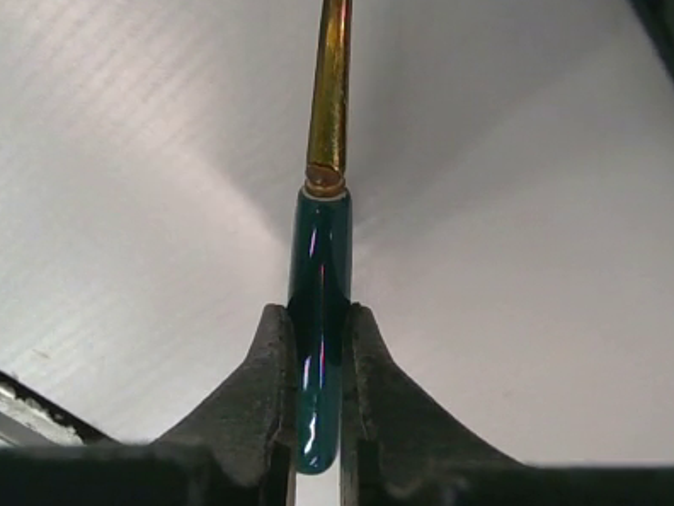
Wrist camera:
Distance between the point at (637,368) and the point at (504,150) please
In centimeters, please.
9.0 centimeters.
Estimate depth: the point at (627,317). In centimeters, please.
18.6 centimeters.
Along the viewing direction, how far away is the point at (320,172), in centimeters?
12.6 centimeters.
